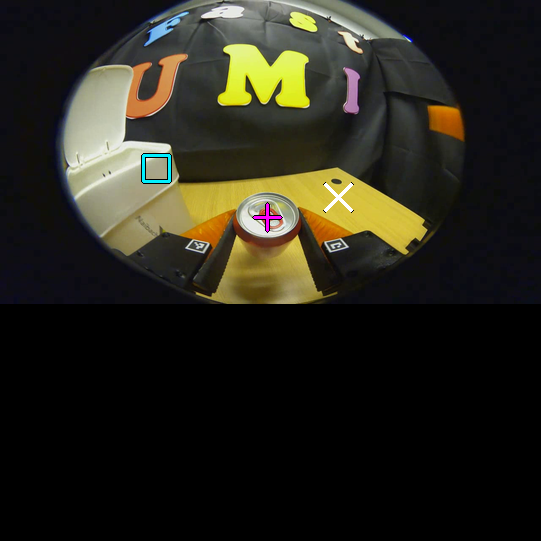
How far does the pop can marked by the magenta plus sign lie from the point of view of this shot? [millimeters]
111 mm

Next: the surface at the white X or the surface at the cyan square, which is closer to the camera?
The surface at the cyan square

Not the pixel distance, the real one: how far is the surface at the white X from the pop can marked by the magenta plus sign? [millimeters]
429 mm

